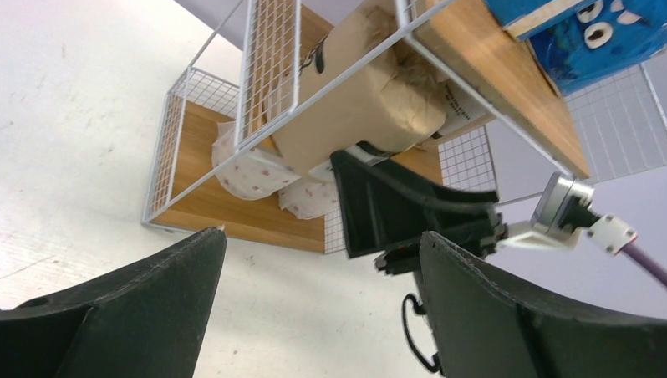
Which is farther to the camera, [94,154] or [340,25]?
[94,154]

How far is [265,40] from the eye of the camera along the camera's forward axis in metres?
0.313

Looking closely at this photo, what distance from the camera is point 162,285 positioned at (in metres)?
0.096

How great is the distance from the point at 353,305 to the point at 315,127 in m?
0.469

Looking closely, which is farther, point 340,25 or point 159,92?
point 159,92

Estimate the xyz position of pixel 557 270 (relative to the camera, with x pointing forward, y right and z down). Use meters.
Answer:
(0.808, 0.507, 0.185)

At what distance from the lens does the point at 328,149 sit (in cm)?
27.6

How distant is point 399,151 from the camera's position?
0.900 ft

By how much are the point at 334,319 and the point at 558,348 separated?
23.47 inches

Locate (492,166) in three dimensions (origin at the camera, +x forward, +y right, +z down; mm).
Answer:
(447, 197, -27)

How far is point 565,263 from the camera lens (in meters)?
0.801

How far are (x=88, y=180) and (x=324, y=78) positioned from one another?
0.340 metres

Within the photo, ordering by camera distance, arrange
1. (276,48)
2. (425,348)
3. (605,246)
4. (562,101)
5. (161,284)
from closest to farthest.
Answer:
(161,284)
(605,246)
(276,48)
(562,101)
(425,348)

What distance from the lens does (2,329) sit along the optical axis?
5.1 cm

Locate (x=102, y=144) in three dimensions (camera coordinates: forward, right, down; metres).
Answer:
(0.448, -0.288, -0.056)

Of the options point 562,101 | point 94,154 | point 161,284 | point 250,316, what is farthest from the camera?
point 250,316

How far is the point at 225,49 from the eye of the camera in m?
0.623

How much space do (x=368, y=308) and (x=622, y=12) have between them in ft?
1.840

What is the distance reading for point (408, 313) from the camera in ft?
2.479

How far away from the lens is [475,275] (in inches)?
3.68

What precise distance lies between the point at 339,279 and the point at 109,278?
0.583m

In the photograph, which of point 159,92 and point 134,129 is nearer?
point 134,129

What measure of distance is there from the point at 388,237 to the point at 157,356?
0.589 ft
